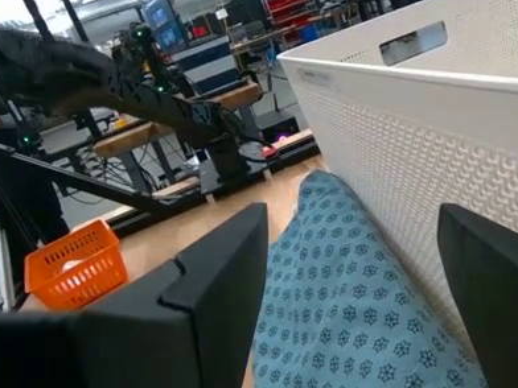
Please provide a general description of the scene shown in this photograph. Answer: The photograph shows a work surface in a cluttered indoor workspace, viewed past the dark fingers of a gripper. A patterned cloth item lies beside a large perforated container, and a smaller basket stands farther away. A black robotic arm and various pieces of equipment are visible in the background.
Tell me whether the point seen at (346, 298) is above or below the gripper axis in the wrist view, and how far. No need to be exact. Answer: Down: 13 centimetres
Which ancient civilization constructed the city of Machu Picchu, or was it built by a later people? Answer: Machu Picchu was built by the Inca in the fifteenth century, which makes it later than the ancient period.
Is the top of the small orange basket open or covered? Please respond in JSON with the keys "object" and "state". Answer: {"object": "small orange basket", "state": "open"}
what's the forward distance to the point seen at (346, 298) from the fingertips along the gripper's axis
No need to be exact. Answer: 12 centimetres
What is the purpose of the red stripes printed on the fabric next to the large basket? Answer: The fabric does not have red stripes; it is blue with a dark floral pattern.
